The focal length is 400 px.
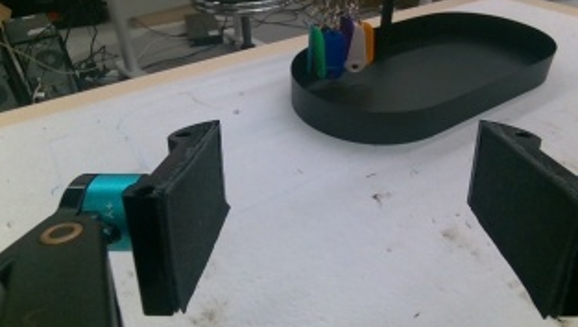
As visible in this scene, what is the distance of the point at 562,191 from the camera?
72 millimetres

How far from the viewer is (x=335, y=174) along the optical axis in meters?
0.284

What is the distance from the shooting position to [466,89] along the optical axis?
1.232 ft

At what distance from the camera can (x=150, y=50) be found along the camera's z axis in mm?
2072

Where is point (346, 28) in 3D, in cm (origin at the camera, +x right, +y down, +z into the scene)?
(4.8, -11.3, 32.9)

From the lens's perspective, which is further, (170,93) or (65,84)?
(65,84)

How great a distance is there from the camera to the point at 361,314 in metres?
0.199

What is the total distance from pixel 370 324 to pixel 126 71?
177.2 cm

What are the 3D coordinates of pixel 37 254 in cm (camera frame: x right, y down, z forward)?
(-3.8, 1.4, 6.4)

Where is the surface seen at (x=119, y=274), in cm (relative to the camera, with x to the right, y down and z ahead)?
(-9.2, 6.0, 22.6)

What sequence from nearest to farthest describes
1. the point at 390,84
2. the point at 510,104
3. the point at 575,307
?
the point at 575,307, the point at 510,104, the point at 390,84

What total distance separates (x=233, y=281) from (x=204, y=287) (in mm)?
15

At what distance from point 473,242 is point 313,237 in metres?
0.094

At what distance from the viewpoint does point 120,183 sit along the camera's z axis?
0.084 m

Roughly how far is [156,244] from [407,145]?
0.262m

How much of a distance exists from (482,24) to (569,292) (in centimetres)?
46.7

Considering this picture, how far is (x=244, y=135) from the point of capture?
32.7 cm

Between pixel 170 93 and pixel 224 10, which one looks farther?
pixel 224 10

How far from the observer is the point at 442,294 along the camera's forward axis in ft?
0.673

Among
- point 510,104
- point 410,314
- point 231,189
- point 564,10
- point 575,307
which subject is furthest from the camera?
point 564,10

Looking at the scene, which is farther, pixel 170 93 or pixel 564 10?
pixel 564 10

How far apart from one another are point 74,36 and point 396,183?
2.489m

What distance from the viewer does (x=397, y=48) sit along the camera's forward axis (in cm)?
45.0
